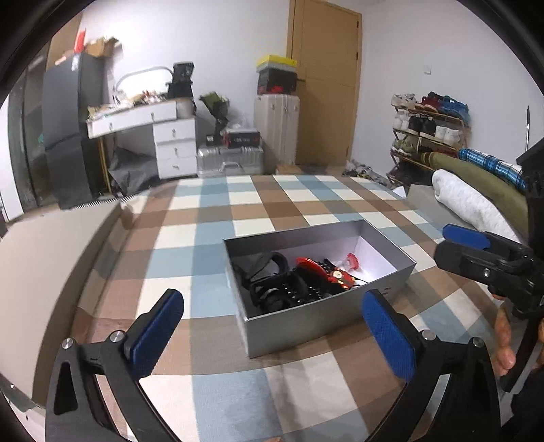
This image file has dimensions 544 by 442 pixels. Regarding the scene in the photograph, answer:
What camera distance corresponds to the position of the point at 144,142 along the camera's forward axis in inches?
65.54

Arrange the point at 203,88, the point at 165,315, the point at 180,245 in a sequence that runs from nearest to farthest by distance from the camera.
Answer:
1. the point at 165,315
2. the point at 180,245
3. the point at 203,88

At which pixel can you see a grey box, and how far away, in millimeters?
(340, 238), 254 millimeters

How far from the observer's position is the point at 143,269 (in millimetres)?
241

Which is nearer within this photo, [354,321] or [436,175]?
[354,321]

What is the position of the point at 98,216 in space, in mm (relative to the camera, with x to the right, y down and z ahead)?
(-290, -26, 259)

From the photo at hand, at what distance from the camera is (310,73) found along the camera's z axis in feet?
5.63

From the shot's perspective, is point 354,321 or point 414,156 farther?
point 414,156

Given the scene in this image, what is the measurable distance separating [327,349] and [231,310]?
10.6 cm

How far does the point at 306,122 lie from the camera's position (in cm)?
202.6

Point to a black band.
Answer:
(269, 264)

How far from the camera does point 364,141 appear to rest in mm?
2064

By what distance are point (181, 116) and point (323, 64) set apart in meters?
1.60

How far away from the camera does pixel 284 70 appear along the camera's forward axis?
1360 millimetres

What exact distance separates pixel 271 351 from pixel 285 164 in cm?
169.2

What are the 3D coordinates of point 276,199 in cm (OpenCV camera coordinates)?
(0.9, -7.0, 44.7)

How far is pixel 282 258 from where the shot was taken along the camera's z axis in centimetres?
18.1

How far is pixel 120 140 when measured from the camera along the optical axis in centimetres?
155.9
